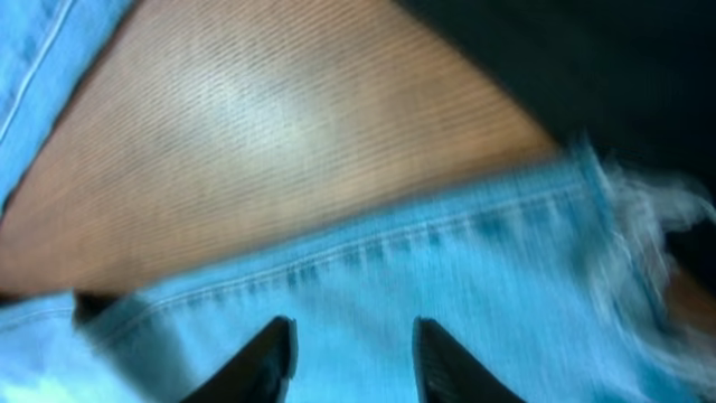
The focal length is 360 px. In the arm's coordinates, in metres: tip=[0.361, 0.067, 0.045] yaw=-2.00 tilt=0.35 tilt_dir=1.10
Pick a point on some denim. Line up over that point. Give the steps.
Denim: pixel (473, 258)
Spot straight below the gripper: (404, 235)
Error right in the picture ≈ 0.028 m
Error up in the picture ≈ -0.005 m
Picture right, in the arm's axes = (cos(yaw), sin(yaw)) = (cos(-2.00), sin(-2.00)) = (-0.416, -0.909)
Picture up, in the arm's axes = (-sin(yaw), cos(yaw)) = (0.909, -0.416)
Move = error right * picture right + error up * picture up = 0.028 * (-0.416, -0.909) + (-0.005) * (0.909, -0.416) = (-0.016, -0.023) m
Goal = tip + move = (0.361, 0.067) + (-0.016, -0.023) = (0.345, 0.044) m
Distance to move = sqrt((-0.016)^2 + (-0.023)^2) = 0.028 m
Lined up before moving (within 0.02 m)? 0.028 >= 0.02, so no
